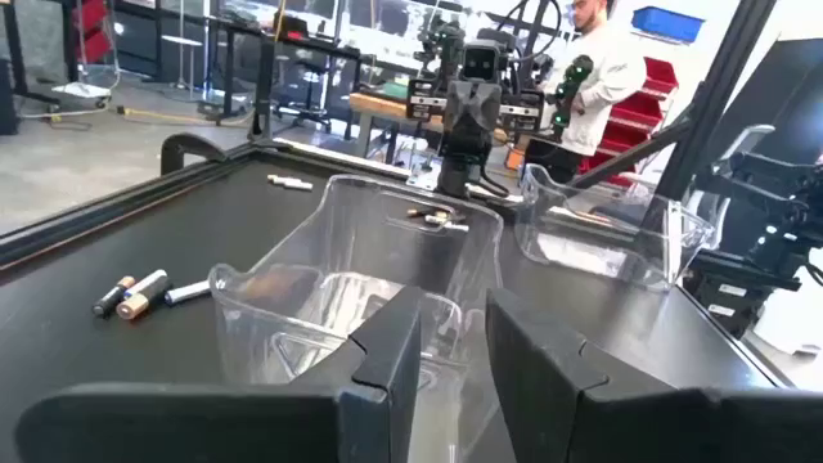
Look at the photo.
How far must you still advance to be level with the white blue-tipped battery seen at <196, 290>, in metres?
0.189 metres forward.
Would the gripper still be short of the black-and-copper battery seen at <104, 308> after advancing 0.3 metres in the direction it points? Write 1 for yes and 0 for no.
0
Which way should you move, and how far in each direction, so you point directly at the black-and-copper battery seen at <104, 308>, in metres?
Jog 0.224 metres left and 0.088 metres down.
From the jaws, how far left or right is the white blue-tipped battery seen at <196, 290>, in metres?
It's 0.180 metres left.
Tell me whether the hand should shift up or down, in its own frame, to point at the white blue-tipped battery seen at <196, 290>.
Go down.
